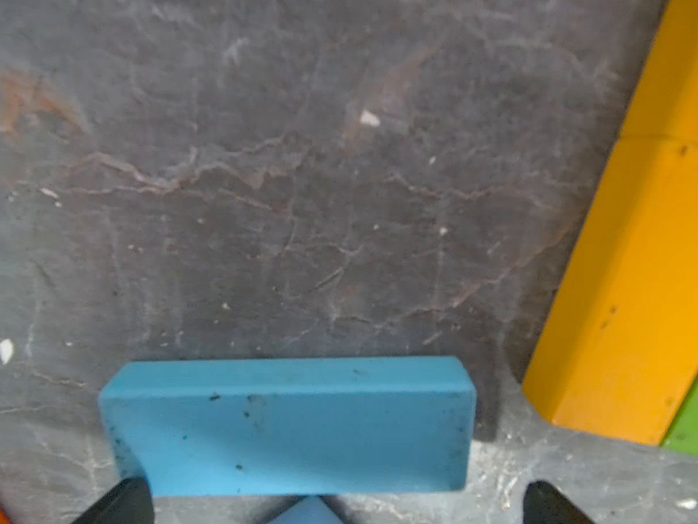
**Estimate the actual length of the light blue block @ (252, 425).
[A] 85 mm
[B] 173 mm**
[A] 85 mm

**Between the light blue block @ (252, 425) and the short yellow block @ (689, 204), how far is it?
[A] 46 mm
[B] 100 mm
[C] 218 mm
[D] 21 mm**
[B] 100 mm

**If I'm looking through this camera, how far away is the short yellow block @ (689, 204)?
[A] 16 mm
[B] 44 mm
[C] 75 mm
[D] 26 mm**
[C] 75 mm

